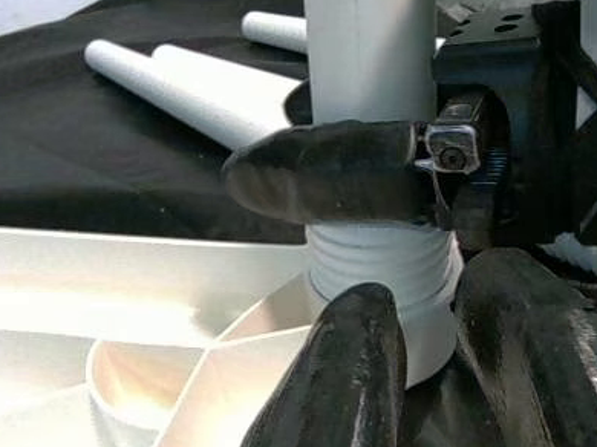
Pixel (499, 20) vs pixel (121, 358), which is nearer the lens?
pixel (499, 20)
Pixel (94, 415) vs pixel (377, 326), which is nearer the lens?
pixel (377, 326)
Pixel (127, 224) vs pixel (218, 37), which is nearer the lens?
pixel (127, 224)
